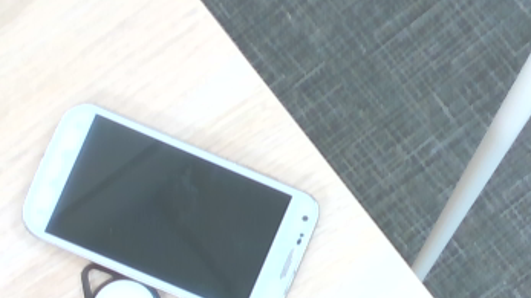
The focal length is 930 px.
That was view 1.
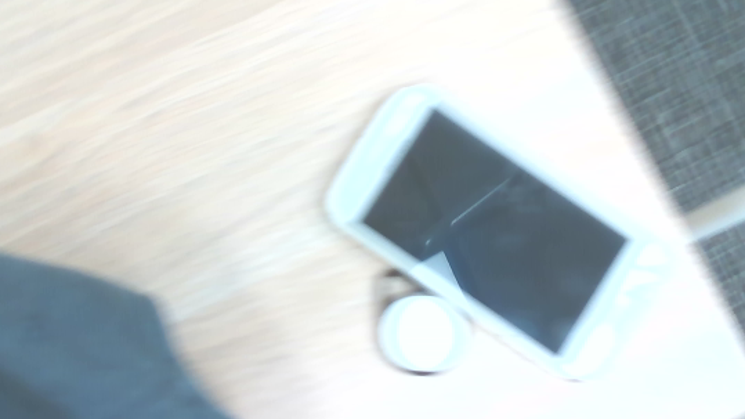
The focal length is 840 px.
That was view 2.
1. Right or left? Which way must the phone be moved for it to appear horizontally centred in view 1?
right
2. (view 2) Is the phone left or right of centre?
right
